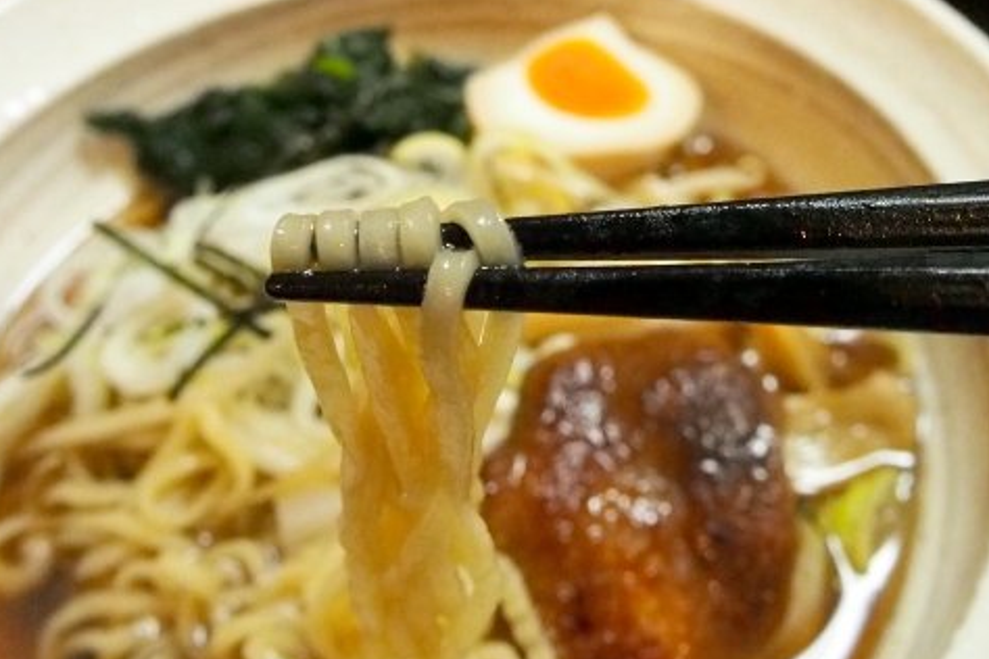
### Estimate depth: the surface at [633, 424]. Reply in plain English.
Looks like 30.8 centimetres.

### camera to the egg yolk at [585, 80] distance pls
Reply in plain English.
The egg yolk at [585, 80] sits about 37.6 centimetres away.

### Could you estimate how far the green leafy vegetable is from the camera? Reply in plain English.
It's about 38.1 centimetres away.

